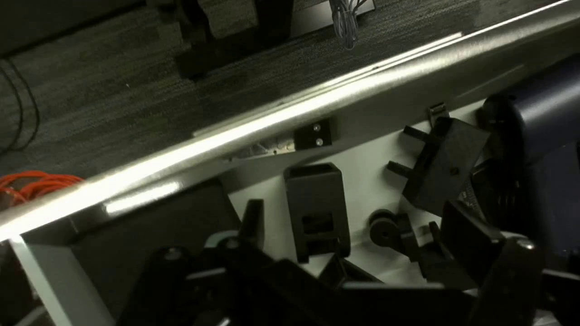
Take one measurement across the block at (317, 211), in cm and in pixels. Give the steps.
Real size ~ 4.5 cm
Edges: (289, 215), (346, 208)
Size in pixels = sqrt((346 - 289)**2 + (215 - 208)**2) = 57 px
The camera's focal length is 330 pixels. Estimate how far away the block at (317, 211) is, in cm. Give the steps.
Distance from the camera = focal length * real size / size in pixels = 330 * 4.5 / 57 = 26.1 cm
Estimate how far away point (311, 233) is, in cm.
26.3
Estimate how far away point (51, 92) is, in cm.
107.6
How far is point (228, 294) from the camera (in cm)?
11.5
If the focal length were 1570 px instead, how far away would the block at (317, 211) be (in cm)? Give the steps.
Distance from the camera = focal length * real size / size in pixels = 1570 * 4.5 / 57 = 123.9 cm
